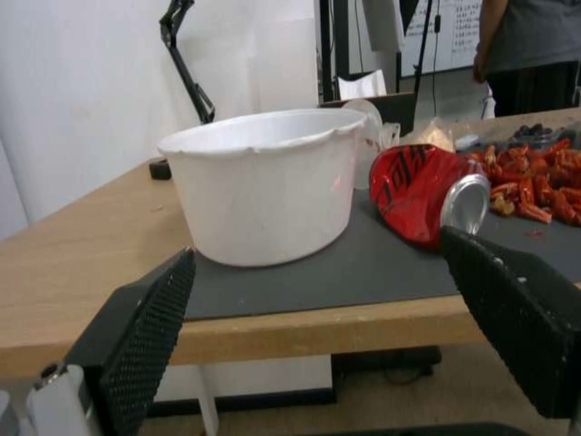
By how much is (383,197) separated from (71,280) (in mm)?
374

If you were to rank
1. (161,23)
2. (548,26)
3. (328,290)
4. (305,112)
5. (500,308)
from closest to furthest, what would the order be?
(500,308) → (328,290) → (305,112) → (161,23) → (548,26)

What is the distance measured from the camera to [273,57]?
0.77 m

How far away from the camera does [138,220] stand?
46.0 cm

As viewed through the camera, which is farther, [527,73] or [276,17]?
[527,73]

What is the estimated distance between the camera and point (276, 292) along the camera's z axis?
0.881 ft

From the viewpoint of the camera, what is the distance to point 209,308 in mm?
262

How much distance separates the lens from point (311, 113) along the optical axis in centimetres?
43.1

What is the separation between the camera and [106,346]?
7.1cm

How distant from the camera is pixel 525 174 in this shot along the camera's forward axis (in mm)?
354

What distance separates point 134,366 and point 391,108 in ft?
2.39

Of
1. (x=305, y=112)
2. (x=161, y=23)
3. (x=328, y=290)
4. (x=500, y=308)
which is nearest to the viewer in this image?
(x=500, y=308)

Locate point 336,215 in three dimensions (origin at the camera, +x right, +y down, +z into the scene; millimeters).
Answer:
(52, -3, 313)

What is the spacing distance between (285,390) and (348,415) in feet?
0.82

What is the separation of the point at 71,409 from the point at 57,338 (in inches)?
10.37

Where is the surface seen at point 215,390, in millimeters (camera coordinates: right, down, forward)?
(-289, 509, 1158)

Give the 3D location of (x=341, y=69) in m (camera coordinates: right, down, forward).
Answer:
(0.166, -0.358, 0.924)

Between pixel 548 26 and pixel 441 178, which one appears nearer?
pixel 441 178

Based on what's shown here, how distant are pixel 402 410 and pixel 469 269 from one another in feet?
3.74

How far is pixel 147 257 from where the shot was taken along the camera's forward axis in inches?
14.20

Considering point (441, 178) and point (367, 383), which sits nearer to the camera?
point (441, 178)

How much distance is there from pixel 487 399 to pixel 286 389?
29.25 inches

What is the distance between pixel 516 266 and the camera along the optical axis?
0.271 ft
